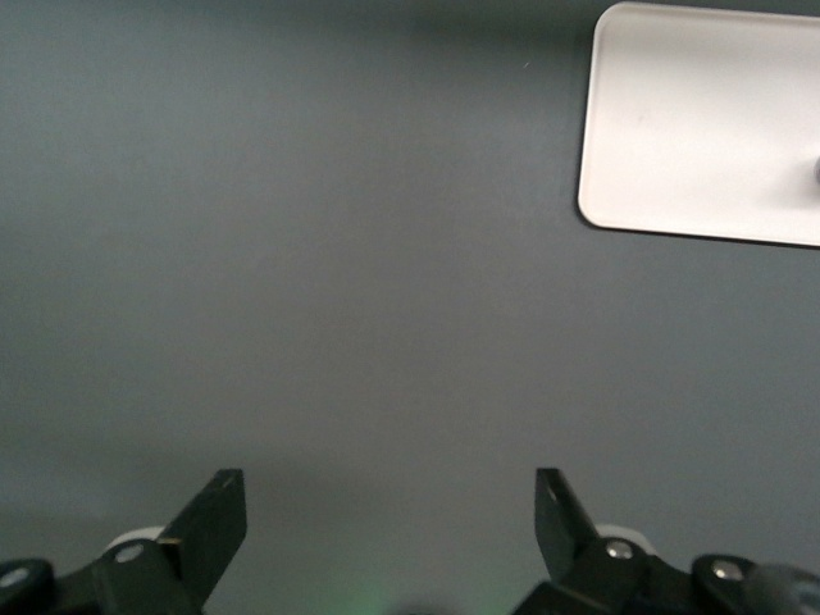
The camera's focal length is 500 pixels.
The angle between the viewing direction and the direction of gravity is 4 degrees.
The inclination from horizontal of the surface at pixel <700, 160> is 1 degree.
